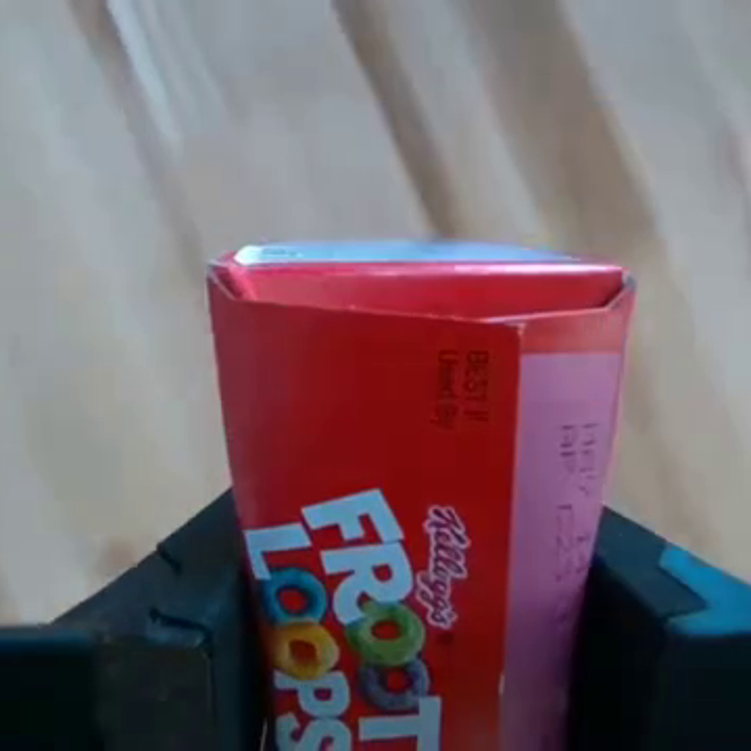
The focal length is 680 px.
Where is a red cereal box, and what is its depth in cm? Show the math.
Pixel: (416, 501)
Endpoints: (236, 496), (601, 496)
Size in pixels = 601 - 236 = 365 px
Physical size ≈ 3.6 cm
Depth = focal length · physical size / size in pixels = 680 · 3.6 / 365 = 6.7 cm
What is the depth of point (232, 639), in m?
0.07
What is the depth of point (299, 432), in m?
0.06
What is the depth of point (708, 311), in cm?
27.3
